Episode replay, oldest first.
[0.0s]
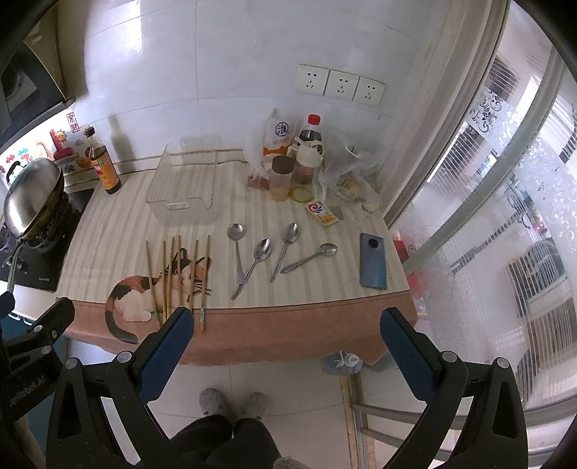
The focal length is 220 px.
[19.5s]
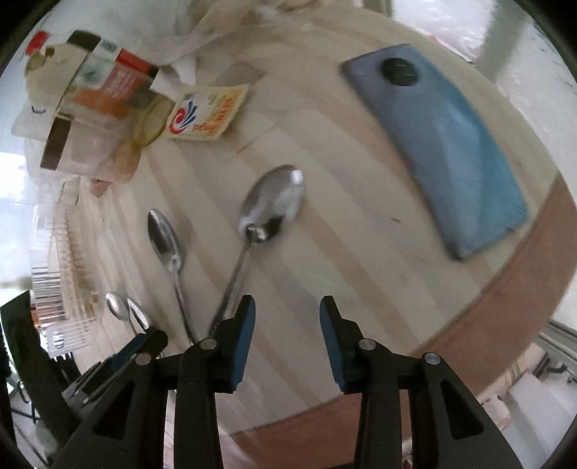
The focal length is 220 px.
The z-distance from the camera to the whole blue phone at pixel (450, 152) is 9.8 cm.
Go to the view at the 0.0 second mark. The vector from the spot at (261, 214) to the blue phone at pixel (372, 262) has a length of 31.7 cm.
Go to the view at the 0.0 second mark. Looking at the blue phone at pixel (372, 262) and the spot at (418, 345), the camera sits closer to the spot at (418, 345).
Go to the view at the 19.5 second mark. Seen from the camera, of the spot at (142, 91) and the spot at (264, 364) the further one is the spot at (142, 91).
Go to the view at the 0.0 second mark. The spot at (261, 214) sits 58.5 cm from the camera.
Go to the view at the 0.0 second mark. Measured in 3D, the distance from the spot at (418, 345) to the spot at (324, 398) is 122.3 cm.
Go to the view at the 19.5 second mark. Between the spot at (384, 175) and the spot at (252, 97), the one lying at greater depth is the spot at (252, 97).
